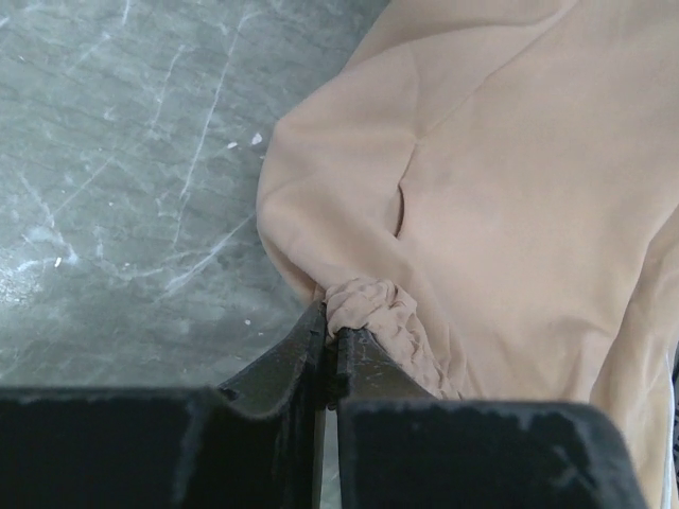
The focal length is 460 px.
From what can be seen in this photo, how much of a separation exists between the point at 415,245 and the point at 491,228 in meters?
0.05

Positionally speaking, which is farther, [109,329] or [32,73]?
[109,329]

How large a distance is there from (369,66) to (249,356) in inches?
6.77

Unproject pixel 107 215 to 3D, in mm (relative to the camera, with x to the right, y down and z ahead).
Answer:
(-110, -18, 221)

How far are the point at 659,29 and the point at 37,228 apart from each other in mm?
342

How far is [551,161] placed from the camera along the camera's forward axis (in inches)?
10.11

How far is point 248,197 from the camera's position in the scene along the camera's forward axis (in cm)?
24.6

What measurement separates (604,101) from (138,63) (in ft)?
0.81

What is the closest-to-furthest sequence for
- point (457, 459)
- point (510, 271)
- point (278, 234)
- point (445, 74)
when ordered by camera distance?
1. point (457, 459)
2. point (278, 234)
3. point (445, 74)
4. point (510, 271)

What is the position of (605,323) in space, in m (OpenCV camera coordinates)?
(0.166, 0.043, 0.278)

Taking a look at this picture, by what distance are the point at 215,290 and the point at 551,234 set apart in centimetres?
19.5

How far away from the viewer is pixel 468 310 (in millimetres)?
249

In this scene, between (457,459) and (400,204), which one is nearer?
(457,459)

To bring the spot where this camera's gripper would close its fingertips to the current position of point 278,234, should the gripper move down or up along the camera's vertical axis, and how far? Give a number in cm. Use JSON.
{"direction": "up", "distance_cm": 2.7}

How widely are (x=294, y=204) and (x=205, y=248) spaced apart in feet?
0.23

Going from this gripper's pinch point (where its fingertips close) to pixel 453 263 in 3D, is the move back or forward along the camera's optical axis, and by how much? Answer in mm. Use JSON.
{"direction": "forward", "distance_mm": 97}

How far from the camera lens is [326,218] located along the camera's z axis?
203mm

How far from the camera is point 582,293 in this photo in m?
0.27

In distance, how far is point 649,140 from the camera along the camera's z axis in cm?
26.5

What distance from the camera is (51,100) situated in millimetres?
201

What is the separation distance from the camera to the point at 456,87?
9.00 inches

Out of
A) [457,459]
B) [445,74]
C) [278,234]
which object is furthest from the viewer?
[445,74]

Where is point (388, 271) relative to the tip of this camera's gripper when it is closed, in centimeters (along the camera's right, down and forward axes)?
(2.4, -1.0, 6.1)

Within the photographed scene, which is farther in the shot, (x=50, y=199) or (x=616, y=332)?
(x=616, y=332)

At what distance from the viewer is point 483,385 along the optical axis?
24.7cm

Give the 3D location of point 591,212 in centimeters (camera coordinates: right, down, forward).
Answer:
(15.2, -2.5, 26.9)

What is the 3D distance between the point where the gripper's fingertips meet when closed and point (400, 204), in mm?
100
